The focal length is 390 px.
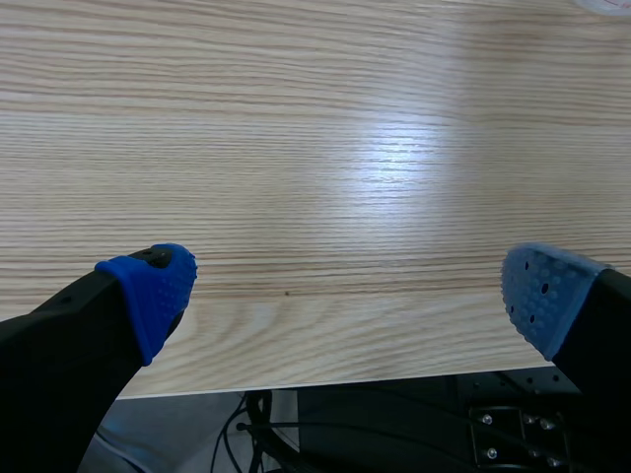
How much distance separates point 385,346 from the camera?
16.7cm

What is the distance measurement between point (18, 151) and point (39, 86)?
0.032 metres

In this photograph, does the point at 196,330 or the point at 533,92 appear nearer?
the point at 196,330

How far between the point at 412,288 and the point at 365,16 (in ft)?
0.478

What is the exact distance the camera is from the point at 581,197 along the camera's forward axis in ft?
0.654

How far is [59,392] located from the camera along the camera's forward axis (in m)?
0.067

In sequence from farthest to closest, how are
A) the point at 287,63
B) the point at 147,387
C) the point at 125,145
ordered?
the point at 287,63 > the point at 125,145 > the point at 147,387

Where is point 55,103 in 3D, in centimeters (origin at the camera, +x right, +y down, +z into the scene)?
(-11.5, -6.2, 16.8)

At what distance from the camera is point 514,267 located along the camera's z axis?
102 mm

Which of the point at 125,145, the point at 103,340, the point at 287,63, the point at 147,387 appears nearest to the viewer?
the point at 103,340

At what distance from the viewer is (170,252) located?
0.098 meters

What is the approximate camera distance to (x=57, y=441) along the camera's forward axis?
0.068 metres

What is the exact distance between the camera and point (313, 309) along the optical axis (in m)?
0.166

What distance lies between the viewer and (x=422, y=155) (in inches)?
7.52

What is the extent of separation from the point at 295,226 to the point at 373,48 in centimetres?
10.6

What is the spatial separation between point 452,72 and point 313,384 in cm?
17.3

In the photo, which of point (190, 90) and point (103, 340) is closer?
point (103, 340)

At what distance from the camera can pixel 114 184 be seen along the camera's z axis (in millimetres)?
164

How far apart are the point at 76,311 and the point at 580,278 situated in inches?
3.92

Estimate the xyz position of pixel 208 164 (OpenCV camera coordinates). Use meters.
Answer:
(-0.049, -0.036, 0.173)

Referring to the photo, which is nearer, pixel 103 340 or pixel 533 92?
pixel 103 340

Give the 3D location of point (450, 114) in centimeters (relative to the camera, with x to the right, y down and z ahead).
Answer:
(6.8, -6.7, 19.9)

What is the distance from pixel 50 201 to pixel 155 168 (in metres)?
0.043
